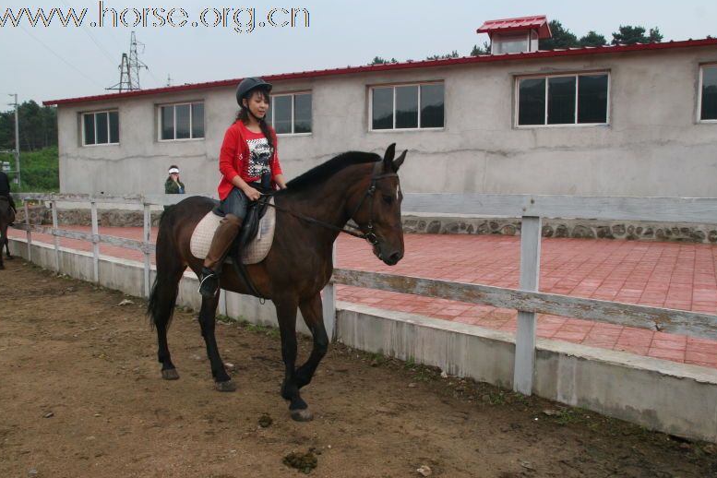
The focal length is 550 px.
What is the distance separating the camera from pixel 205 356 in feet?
18.1

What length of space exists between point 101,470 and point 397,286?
104 inches

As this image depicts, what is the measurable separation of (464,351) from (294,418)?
4.99ft

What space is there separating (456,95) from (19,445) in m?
13.9

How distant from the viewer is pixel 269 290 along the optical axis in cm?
430

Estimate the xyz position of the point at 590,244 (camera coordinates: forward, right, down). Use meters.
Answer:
(12.46, 5.24, 0.11)

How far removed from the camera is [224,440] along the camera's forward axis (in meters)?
3.53

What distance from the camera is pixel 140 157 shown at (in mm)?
20599

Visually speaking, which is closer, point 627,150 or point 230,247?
point 230,247

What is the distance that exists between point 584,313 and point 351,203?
1.78 meters

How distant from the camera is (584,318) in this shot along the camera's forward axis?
374 centimetres

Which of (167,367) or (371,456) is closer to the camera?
(371,456)

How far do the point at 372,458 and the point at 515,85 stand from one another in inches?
530

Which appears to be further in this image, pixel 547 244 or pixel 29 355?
pixel 547 244

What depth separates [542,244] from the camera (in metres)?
12.4

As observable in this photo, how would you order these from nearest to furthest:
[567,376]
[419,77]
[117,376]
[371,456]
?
[371,456] → [567,376] → [117,376] → [419,77]

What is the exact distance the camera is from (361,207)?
390 cm

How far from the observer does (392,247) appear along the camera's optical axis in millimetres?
3665

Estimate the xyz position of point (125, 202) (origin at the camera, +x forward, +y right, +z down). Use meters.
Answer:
(8.36, -3.53, -0.55)

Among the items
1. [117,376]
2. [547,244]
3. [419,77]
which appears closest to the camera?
[117,376]

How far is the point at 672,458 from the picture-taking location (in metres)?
3.24

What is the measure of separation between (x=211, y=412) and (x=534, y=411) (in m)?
2.33

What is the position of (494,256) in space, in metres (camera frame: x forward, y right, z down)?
(10.21, 2.51, 0.32)
